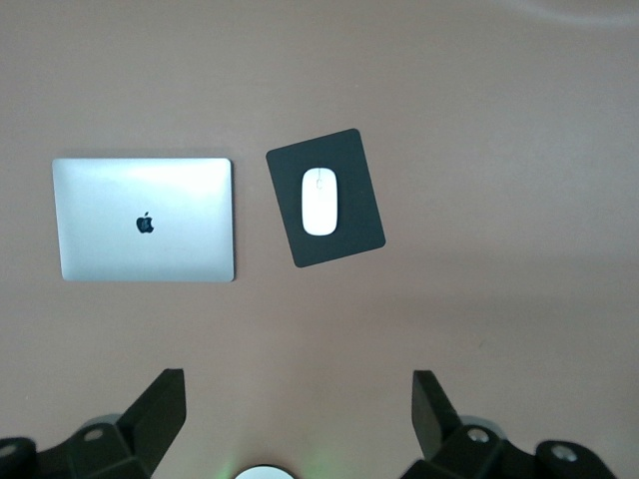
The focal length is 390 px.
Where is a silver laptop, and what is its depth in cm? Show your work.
Pixel: (141, 219)
Opposite edges: (57, 220), (232, 219)
Size in pixels = sqrt((232 - 57)**2 + (220 - 219)**2) = 175 px
True size ~ 30.5 cm
Distance from the camera = focal length * true size / size in pixels = 390 * 30.5 / 175 = 68.0 cm
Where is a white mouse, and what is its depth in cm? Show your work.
Pixel: (318, 182)
Opposite edges: (319, 168), (319, 235)
Size in pixels = 235 - 168 = 67 px
True size ~ 11.2 cm
Distance from the camera = focal length * true size / size in pixels = 390 * 11.2 / 67 = 65.2 cm
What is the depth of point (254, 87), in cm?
64.2
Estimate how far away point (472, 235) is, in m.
0.675
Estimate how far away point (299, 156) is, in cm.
65.7
